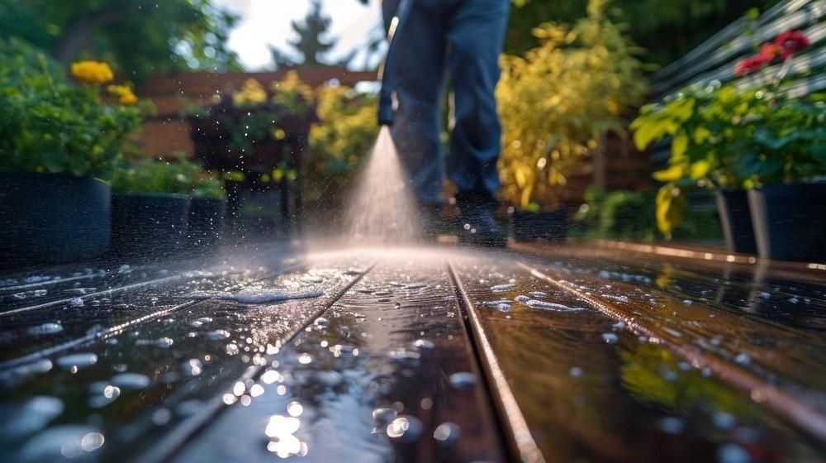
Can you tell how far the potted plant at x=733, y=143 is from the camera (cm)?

Roughly 208.6 cm.

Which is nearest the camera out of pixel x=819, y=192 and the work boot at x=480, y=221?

Pixel x=819, y=192 is nearer the lens.

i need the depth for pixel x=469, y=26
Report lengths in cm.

Approximately 243.0 cm.

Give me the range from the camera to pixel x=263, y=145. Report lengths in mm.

Depth: 3271 mm.

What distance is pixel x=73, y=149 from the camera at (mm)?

Around 1817 mm.

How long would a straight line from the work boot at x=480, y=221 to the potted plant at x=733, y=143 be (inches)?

About 33.2 in.

